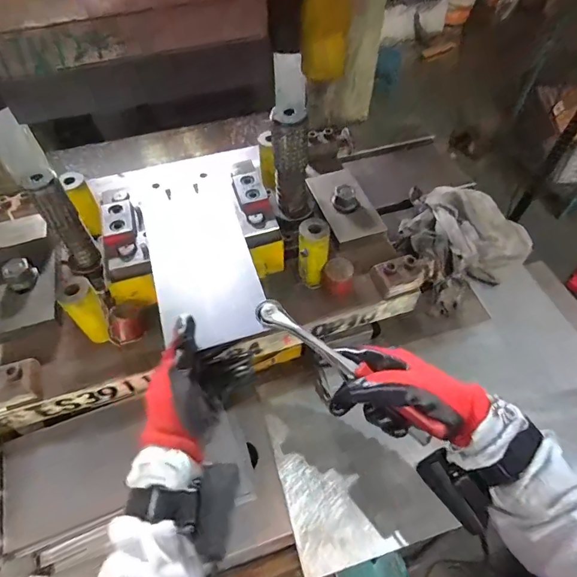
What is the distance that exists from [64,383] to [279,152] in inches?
16.35

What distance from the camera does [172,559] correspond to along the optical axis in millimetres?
315

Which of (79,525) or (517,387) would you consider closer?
(79,525)

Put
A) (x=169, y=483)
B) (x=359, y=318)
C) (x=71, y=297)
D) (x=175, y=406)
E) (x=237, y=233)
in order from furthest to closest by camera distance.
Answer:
1. (x=359, y=318)
2. (x=237, y=233)
3. (x=71, y=297)
4. (x=175, y=406)
5. (x=169, y=483)

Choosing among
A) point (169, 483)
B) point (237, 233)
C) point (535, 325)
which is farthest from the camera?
point (535, 325)

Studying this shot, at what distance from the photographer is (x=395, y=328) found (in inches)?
27.71

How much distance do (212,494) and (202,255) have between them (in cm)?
28.4

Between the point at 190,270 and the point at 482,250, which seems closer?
the point at 190,270

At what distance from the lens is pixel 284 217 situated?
613 millimetres

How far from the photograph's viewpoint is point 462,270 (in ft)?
2.384

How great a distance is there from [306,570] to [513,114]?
8.187 ft

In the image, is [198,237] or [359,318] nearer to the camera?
[198,237]

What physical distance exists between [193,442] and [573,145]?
2.268 m

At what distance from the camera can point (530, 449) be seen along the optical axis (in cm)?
35.8

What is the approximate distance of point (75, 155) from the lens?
129.9 centimetres

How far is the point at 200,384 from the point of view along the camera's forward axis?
1.441ft

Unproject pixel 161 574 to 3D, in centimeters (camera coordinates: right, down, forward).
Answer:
(-9.4, 21.2, 30.5)

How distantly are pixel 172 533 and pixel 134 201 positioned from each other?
0.419 meters

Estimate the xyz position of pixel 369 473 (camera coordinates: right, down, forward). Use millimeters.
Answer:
(113, 258, 575)

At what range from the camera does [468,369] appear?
676 millimetres

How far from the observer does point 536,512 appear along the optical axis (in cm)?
33.6

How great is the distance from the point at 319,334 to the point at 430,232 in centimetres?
36.4

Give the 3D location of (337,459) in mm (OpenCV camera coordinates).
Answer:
(70, 242, 579)
